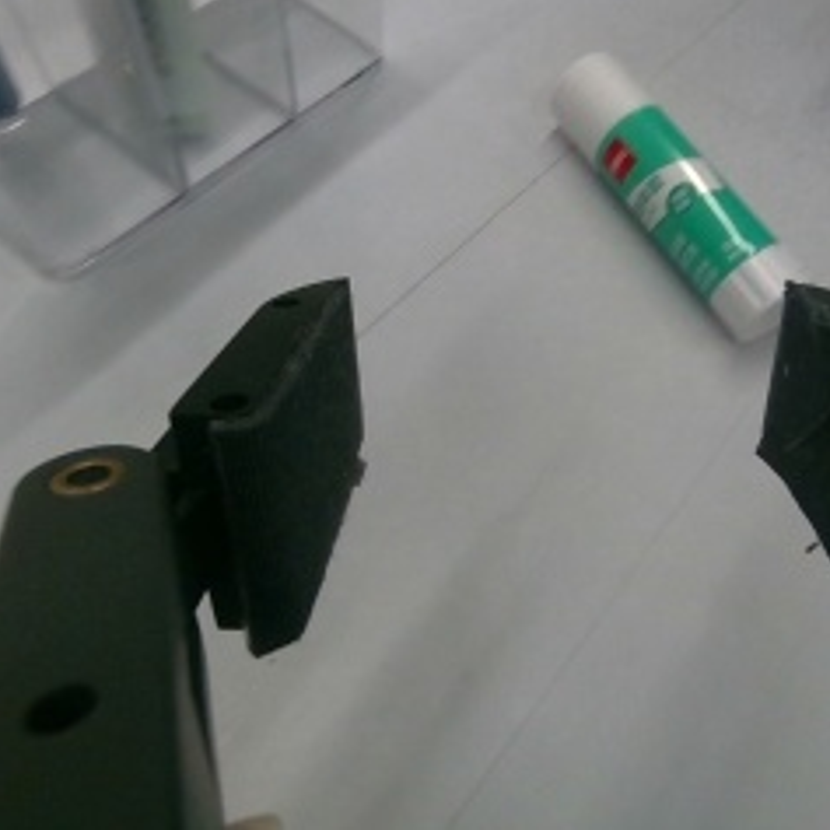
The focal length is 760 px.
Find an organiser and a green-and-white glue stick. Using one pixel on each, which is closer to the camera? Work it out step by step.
Organiser: pixel (99, 82), depth: about 17.1 cm
Green-and-white glue stick: pixel (702, 225), depth: about 20.7 cm
Comparison: 17.1 < 20.7
Answer: organiser
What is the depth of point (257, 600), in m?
0.085
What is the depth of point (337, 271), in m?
0.209
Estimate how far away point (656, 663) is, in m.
0.172
